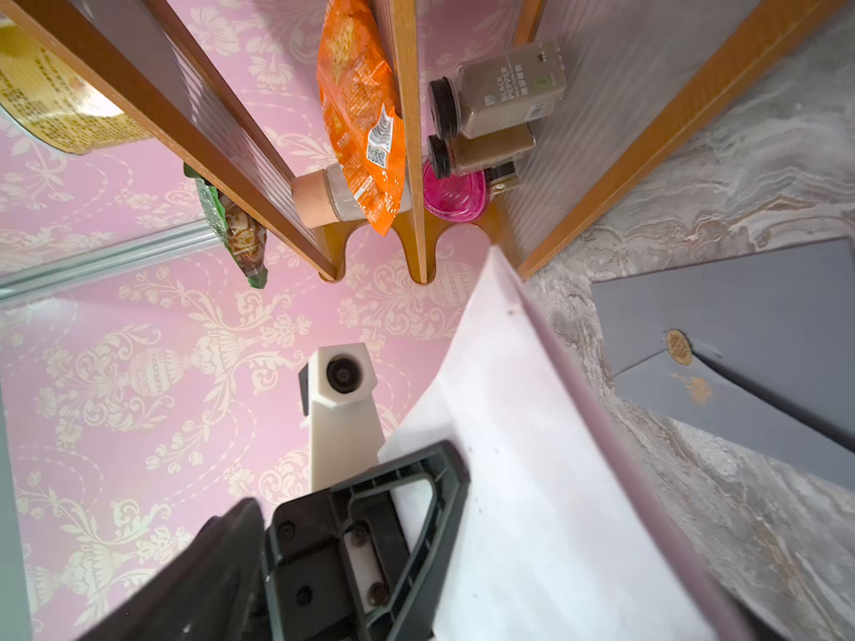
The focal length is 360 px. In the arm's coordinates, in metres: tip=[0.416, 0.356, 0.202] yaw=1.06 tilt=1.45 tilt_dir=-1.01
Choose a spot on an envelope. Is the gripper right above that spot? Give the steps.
Envelope: at (775, 379)
Spot straight below the gripper: (519, 496)
Gap right in the image ≈ 0.021 m
Gap up in the image ≈ -0.097 m (measured in the arm's xy plane; from this camera angle, the point appears above the landing spot)
Image right, in the arm's axes = (cos(yaw), sin(yaw)) = (cos(1.06), sin(1.06)) = (0.489, 0.872)
Image up, in the arm's axes = (-sin(yaw), cos(yaw)) = (-0.872, 0.489)
Move = gap right × image right + gap up × image up = 0.021 × (0.489, 0.872) + (-0.097) × (-0.872, 0.489) = (0.095, -0.029) m
Target = tip + move = (0.416, 0.356) + (0.095, -0.029) = (0.511, 0.327) m
Distance to move = √(0.095² + (-0.029)²) = 0.099 m
Lined up (within 0.02 m)? 0.099 ≥ 0.02, so no
